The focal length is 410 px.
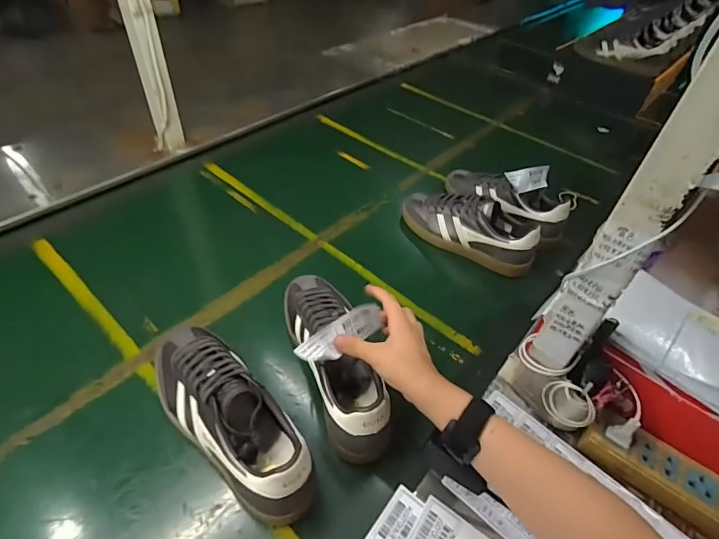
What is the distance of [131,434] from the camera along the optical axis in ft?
1.634

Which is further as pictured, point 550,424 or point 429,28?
point 429,28

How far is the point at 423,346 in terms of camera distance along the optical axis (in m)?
0.467

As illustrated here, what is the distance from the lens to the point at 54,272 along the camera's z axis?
0.662 m

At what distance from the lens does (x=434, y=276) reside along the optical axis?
2.626 feet

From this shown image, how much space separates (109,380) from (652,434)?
67.2cm

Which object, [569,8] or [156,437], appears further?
[569,8]

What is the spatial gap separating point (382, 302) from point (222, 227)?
2.533 ft

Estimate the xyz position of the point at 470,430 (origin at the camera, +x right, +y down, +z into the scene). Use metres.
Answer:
(0.103, 0.150, 0.389)

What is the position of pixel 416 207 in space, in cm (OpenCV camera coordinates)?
(11.0, -12.1, 79.3)

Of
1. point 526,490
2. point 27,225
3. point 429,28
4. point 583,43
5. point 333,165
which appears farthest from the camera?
point 429,28

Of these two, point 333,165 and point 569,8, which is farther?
point 569,8

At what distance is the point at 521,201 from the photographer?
75.7cm

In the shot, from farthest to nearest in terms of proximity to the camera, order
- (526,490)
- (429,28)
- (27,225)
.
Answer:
(429,28) → (27,225) → (526,490)

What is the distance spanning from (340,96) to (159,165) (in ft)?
1.810

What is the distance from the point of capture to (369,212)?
0.825m

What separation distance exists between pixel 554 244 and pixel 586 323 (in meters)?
0.324

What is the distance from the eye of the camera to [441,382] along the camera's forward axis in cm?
42.8

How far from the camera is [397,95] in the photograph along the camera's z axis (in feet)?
4.091

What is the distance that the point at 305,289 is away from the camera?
2.001 ft

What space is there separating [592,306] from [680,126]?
18.2 cm

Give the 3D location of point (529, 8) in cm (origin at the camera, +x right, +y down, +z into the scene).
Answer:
(83.6, -128.4, 200.5)

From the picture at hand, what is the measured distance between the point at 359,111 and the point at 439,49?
1.844ft
